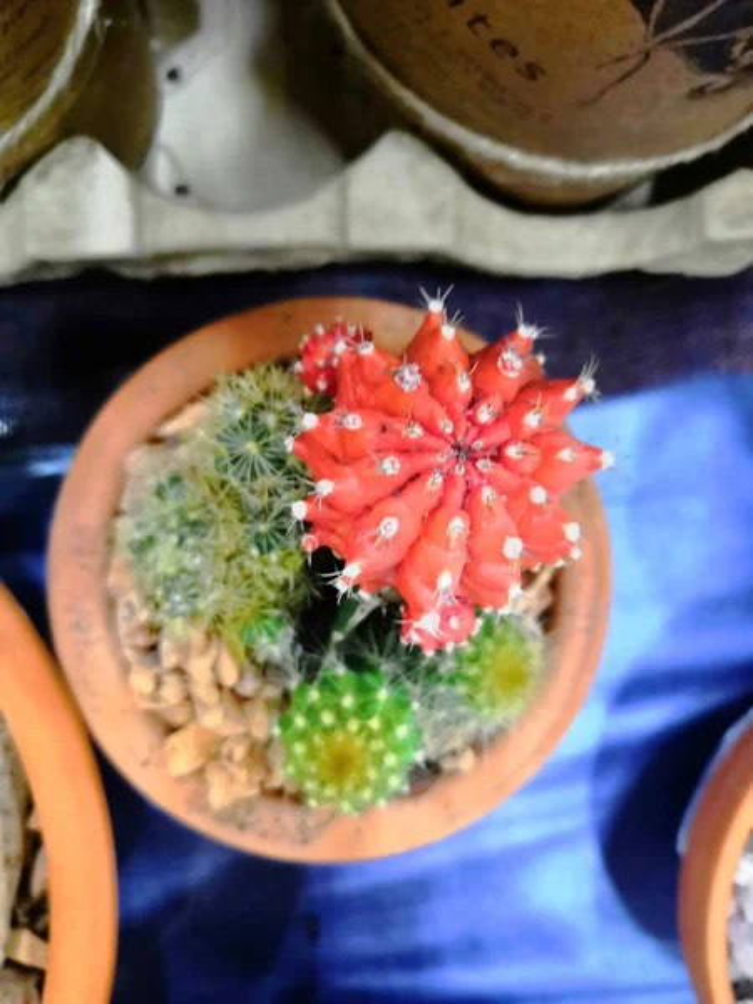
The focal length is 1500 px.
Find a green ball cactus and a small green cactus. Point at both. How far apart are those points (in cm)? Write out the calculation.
Green ball cactus: pixel (350, 740), depth ≈ 24.1 cm
Small green cactus: pixel (228, 514), depth ≈ 24.6 cm
Difference in the image plane ≈ 4.2 cm
Depth difference = 24.6 - 24.1 = 0.5 cm
Total distance = √(difference in the image plane² + depth difference²) = √(4.2² + 0.5²) = 4.2 cm
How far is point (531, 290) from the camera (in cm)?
30.5
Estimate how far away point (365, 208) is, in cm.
27.9
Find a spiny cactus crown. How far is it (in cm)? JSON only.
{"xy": [444, 474], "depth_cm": 20.3}
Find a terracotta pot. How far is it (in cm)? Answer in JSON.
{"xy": [109, 670], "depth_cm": 26.9}
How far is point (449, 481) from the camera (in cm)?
20.3
